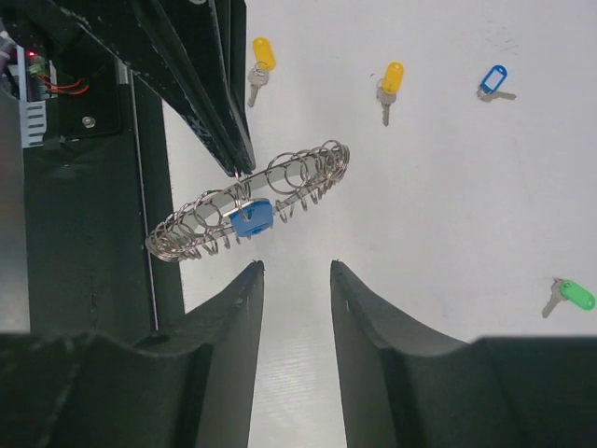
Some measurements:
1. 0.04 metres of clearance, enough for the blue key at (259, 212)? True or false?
True
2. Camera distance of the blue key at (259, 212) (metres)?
Approx. 0.183 metres
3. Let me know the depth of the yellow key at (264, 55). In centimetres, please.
Approx. 46.4 centimetres
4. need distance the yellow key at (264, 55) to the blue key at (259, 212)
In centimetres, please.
Approx. 35.4 centimetres
